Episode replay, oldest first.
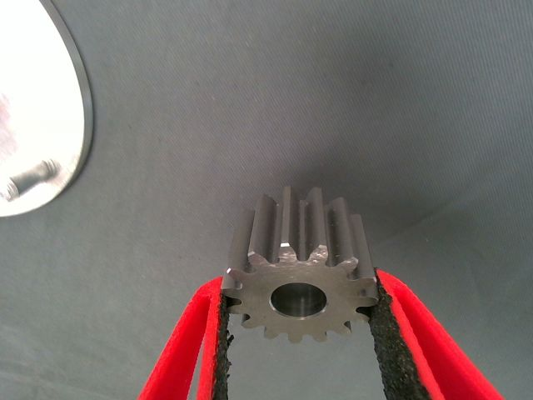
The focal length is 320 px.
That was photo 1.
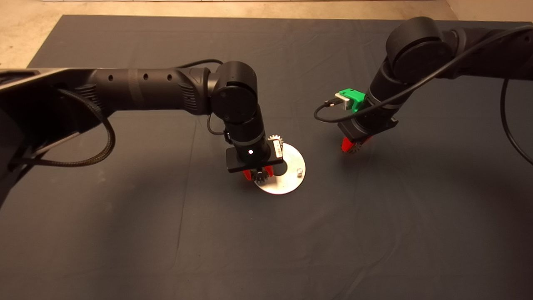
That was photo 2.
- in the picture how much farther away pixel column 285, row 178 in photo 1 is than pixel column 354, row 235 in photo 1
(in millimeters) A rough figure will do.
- 73 millimeters.
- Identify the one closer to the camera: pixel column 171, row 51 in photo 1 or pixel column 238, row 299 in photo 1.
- Pixel column 238, row 299 in photo 1.
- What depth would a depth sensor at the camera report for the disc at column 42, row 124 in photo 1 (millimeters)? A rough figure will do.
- 147 millimeters.
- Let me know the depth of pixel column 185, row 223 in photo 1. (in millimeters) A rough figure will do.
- 176 millimeters.
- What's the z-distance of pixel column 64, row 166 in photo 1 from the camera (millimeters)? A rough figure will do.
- 155 millimeters.
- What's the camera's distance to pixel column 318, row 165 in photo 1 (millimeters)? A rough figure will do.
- 157 millimeters.
